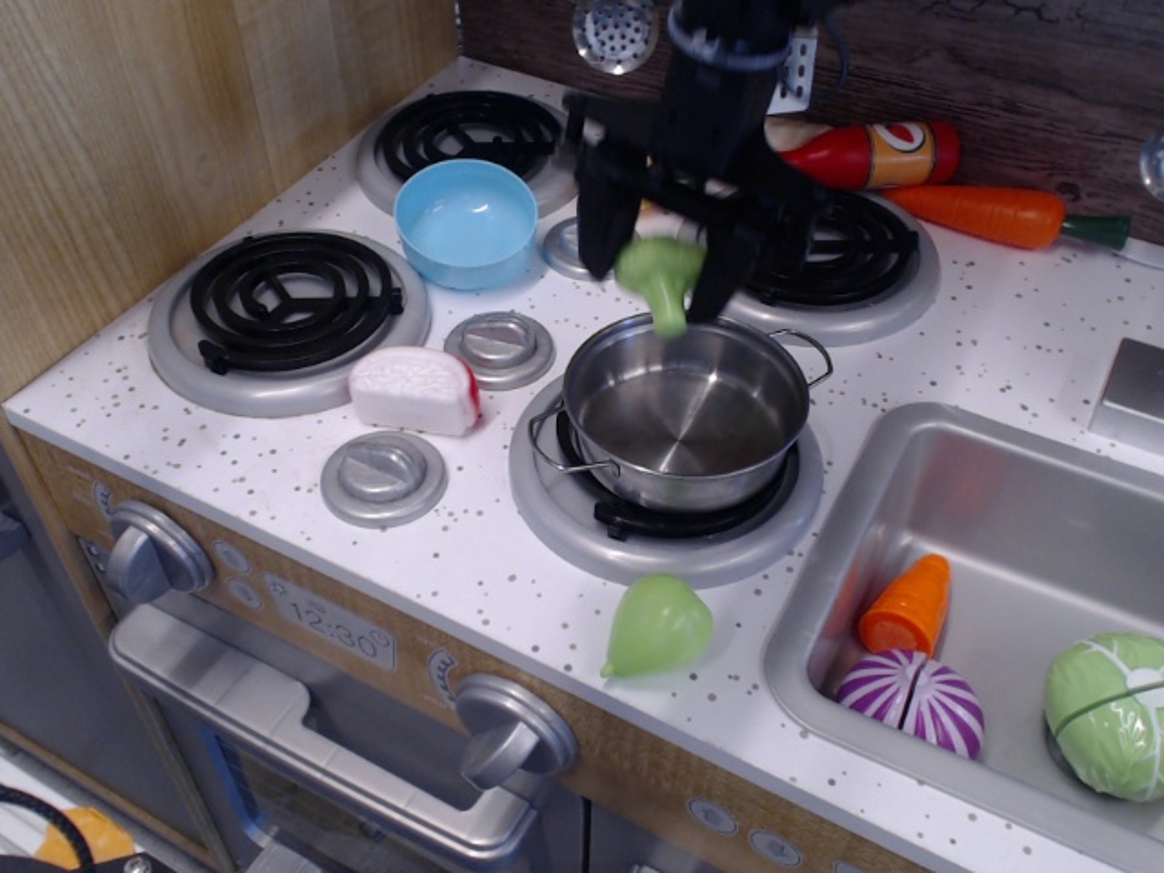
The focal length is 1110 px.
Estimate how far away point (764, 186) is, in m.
0.38
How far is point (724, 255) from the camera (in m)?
0.39
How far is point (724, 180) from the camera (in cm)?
37.6
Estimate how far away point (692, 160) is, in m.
0.38
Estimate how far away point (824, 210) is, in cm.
37.4
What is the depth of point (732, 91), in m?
0.35
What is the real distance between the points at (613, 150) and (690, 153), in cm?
3.3
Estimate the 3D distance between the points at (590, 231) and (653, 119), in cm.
4.8
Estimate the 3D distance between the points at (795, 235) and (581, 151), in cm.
8.3
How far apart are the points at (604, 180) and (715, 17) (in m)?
0.07
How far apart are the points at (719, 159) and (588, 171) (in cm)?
5.0
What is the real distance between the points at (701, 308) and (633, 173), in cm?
5.6
